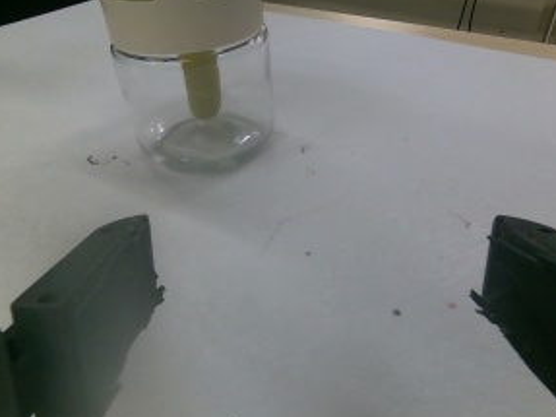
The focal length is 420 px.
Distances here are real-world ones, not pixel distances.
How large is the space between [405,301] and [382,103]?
0.569ft

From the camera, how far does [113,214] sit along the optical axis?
0.721 feet

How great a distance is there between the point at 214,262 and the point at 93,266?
116 millimetres

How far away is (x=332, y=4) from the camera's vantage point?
1.53 m

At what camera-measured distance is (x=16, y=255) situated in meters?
0.20

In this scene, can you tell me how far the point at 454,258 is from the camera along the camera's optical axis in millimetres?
182

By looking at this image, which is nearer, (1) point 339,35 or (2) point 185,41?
(2) point 185,41

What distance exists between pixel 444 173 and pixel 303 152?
0.267 feet

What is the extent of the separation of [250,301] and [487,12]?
4.782ft

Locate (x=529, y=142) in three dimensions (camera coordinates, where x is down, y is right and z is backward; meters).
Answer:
(-0.040, 0.151, -0.251)

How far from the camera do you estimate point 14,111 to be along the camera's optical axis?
0.32m

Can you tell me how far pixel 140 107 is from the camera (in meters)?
0.22

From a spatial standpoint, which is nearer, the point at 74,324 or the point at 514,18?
the point at 74,324

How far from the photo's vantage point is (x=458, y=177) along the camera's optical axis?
227mm

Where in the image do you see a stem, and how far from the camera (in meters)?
(200,84), 0.211 meters

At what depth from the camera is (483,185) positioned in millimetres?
221

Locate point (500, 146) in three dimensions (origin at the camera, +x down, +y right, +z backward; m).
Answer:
(-0.037, 0.132, -0.248)

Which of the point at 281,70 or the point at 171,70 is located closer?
the point at 171,70
